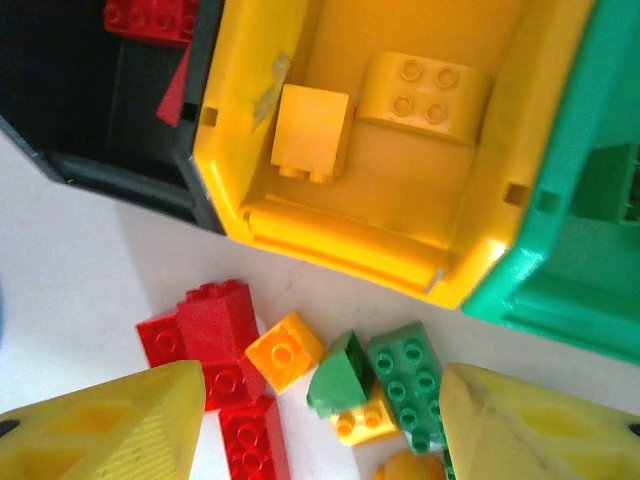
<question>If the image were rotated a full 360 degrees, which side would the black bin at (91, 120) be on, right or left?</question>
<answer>left</answer>
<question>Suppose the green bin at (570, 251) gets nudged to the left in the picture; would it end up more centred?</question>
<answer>yes</answer>
